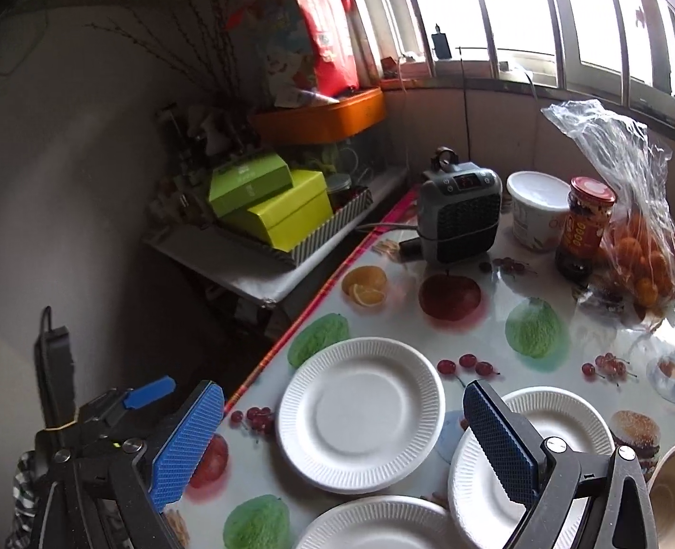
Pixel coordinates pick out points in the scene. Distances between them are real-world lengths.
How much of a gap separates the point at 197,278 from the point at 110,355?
47.9cm

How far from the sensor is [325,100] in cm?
49.7

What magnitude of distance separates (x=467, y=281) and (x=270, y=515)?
0.370 metres

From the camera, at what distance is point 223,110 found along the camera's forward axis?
28.60 inches

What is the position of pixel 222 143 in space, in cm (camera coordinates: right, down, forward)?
(-34.9, -40.6, 78.3)

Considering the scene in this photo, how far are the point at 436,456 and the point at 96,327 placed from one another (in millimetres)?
1115

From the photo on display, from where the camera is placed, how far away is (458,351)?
29.9 centimetres

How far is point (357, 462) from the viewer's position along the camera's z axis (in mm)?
233

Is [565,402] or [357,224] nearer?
[565,402]

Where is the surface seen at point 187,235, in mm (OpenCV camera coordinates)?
(-434, -120, 769)

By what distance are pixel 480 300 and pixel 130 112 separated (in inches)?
43.27

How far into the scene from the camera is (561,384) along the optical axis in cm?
22.7

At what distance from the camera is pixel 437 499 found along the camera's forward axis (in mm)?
192

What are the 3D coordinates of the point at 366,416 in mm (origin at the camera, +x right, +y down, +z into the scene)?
(30, 144, 271)

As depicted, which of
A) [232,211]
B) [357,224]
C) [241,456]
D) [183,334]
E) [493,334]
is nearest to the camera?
[241,456]

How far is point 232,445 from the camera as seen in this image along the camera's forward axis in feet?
0.923

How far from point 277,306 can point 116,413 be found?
346 mm

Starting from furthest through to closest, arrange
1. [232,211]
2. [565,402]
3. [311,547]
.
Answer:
[232,211]
[565,402]
[311,547]

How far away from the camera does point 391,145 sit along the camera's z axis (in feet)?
2.194

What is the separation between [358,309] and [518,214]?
0.277 meters

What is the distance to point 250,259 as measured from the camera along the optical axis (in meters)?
0.560

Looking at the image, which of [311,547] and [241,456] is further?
[241,456]

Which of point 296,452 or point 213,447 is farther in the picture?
point 213,447
